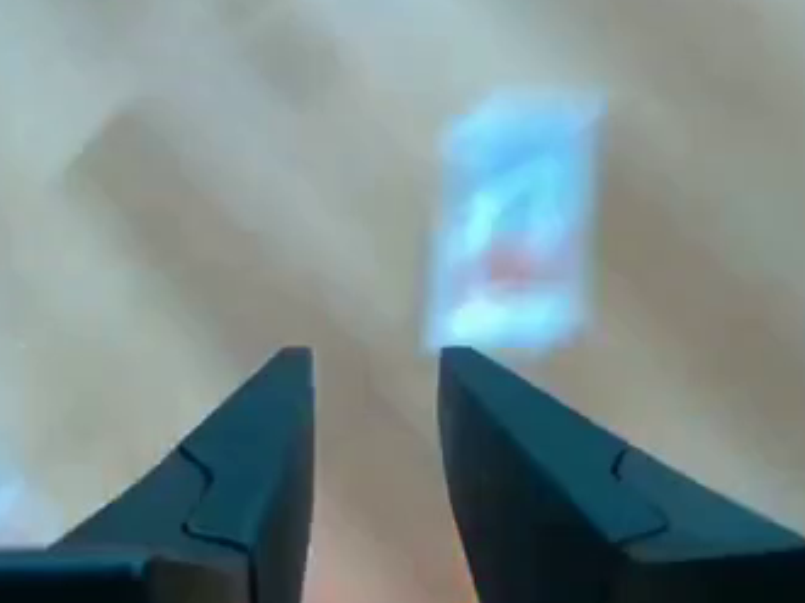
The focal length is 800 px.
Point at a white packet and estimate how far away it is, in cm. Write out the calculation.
Position in the image: (521, 147)
Edges: (503, 347), (523, 98)
Span in pixels = √((523 − 503)² + (347 − 98)²) = 250 px
Real span ≈ 6.8 cm
Depth = focal length × real span / span in pixels = 800 × 6.8 / 250 = 21.8 cm
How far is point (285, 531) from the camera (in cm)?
7.5
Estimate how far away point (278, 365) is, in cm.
9.9
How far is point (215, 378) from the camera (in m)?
0.241
